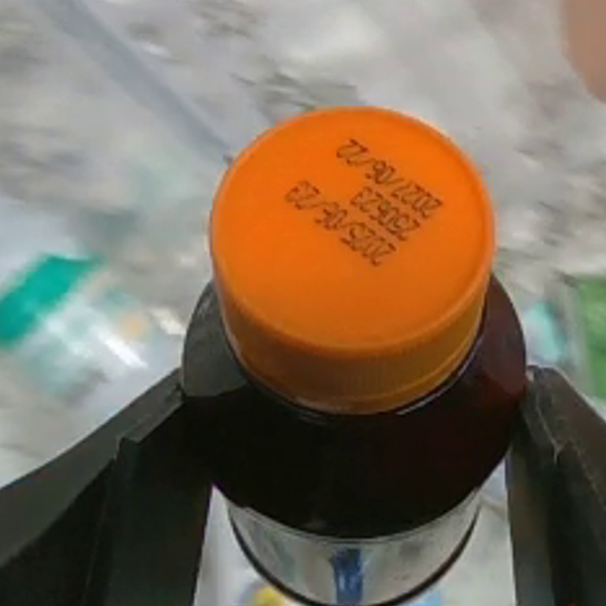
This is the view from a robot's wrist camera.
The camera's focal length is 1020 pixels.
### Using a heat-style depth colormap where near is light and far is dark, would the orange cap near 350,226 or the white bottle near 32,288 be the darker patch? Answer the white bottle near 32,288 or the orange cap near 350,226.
the white bottle

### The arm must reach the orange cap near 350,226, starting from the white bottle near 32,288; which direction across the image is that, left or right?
right

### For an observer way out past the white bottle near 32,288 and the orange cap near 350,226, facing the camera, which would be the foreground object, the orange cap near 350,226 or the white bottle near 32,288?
the white bottle

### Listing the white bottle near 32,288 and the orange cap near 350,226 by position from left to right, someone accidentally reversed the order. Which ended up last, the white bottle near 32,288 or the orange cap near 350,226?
the white bottle

